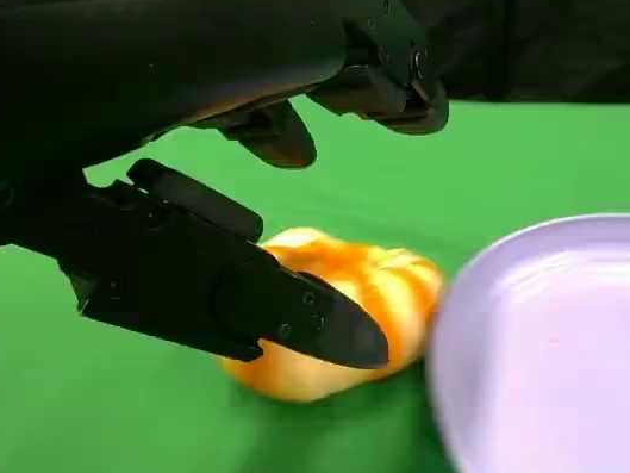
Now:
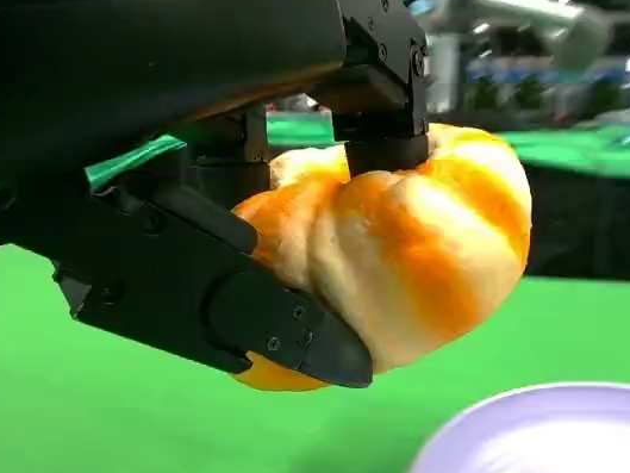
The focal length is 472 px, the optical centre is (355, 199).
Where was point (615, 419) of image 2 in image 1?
[628, 246]
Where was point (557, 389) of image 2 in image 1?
[578, 221]
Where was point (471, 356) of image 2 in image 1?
[503, 191]
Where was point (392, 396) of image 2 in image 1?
[429, 231]
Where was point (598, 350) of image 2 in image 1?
[628, 179]
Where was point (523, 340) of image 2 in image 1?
[555, 172]
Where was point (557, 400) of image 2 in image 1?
[577, 232]
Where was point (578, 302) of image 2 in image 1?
[617, 129]
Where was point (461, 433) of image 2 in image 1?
[486, 263]
